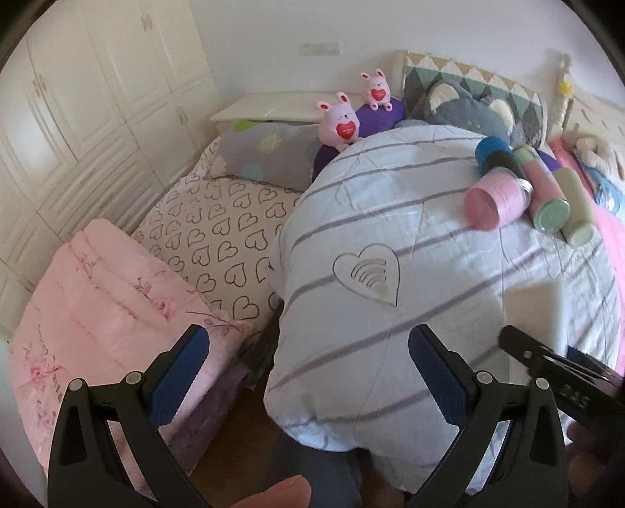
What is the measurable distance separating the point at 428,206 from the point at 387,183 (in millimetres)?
61

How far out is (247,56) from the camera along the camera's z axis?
115.7 cm

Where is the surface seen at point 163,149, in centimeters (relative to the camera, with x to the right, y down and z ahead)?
(-102.2, -76.1, 136.5)

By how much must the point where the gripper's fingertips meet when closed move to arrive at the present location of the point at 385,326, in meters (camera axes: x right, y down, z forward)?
(0.065, 0.023, 0.057)

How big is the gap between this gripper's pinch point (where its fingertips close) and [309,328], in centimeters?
8.2

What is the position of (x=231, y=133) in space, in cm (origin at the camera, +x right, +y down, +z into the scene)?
(-39.6, -64.2, 109.5)

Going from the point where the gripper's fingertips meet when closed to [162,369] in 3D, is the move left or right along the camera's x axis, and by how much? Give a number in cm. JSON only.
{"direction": "left", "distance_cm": 5.3}

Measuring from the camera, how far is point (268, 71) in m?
1.221

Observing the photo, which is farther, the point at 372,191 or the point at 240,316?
the point at 240,316

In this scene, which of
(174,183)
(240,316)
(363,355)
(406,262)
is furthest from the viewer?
(174,183)

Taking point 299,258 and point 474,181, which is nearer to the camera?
point 299,258

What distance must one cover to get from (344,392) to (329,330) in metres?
0.055

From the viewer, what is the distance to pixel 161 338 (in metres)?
0.414

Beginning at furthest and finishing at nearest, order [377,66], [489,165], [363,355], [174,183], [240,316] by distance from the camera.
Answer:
1. [174,183]
2. [377,66]
3. [240,316]
4. [489,165]
5. [363,355]

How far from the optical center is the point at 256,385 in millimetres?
826

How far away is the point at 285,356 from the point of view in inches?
9.22

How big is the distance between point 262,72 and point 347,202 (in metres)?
1.549

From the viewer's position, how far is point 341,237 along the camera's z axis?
0.248 m

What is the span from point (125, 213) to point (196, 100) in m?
0.975

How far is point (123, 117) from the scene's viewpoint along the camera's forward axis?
97.7 cm

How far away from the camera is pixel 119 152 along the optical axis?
1.072 metres

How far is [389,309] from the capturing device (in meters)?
0.196

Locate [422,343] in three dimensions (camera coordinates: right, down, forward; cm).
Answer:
(5.1, 3.8, 9.4)

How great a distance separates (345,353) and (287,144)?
36.75 inches

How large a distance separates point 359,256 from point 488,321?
14.4cm

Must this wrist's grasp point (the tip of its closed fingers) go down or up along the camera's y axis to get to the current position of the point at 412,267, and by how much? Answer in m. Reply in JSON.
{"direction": "up", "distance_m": 0.025}

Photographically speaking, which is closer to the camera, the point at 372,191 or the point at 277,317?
the point at 372,191
